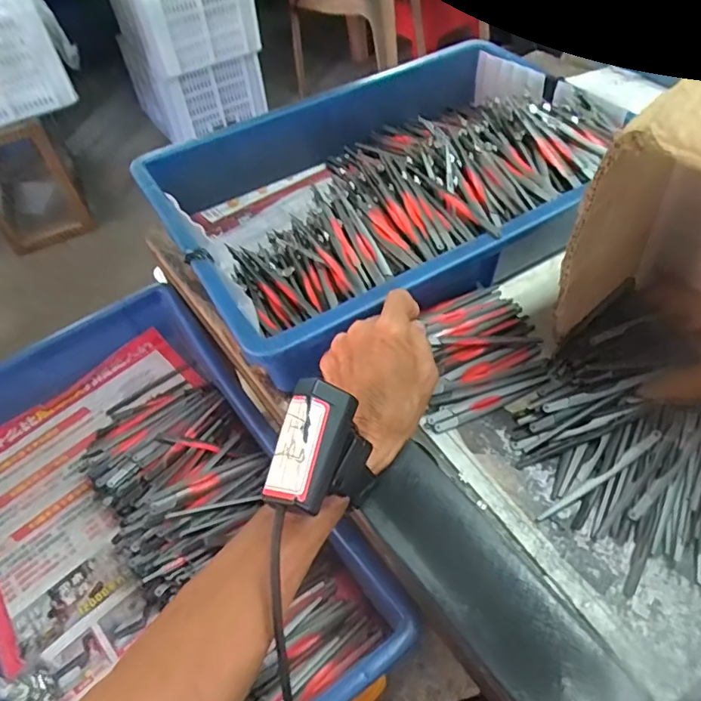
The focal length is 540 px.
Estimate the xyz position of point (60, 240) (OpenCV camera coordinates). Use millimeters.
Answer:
(-766, -290, 1413)

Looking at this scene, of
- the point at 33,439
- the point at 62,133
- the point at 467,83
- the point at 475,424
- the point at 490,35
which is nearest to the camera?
the point at 475,424

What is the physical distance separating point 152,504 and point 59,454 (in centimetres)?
15.8

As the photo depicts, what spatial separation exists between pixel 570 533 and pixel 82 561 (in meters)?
0.39

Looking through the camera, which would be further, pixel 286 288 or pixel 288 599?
pixel 286 288

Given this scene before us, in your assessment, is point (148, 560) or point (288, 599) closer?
point (288, 599)

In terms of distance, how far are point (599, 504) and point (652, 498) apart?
0.03 metres

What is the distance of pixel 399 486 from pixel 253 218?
0.32m

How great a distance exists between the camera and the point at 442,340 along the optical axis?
0.40 m

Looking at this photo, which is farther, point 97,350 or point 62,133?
point 62,133

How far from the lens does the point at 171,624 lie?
0.26 metres

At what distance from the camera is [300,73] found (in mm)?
1842

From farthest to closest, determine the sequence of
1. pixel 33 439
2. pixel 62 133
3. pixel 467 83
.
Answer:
pixel 62 133, pixel 467 83, pixel 33 439

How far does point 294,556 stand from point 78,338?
0.36 meters

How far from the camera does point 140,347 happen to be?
0.57m

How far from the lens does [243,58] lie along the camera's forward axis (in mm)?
1589

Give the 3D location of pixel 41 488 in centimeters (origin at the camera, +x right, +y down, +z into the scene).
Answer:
(-28.8, 12.9, 50.0)

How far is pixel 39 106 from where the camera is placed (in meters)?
1.27

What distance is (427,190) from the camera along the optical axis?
0.44 metres

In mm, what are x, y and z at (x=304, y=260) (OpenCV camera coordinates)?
(-37, -73, 432)

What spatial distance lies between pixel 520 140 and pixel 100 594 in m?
0.52

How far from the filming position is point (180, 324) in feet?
1.86

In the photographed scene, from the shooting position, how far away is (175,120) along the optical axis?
159.7 centimetres
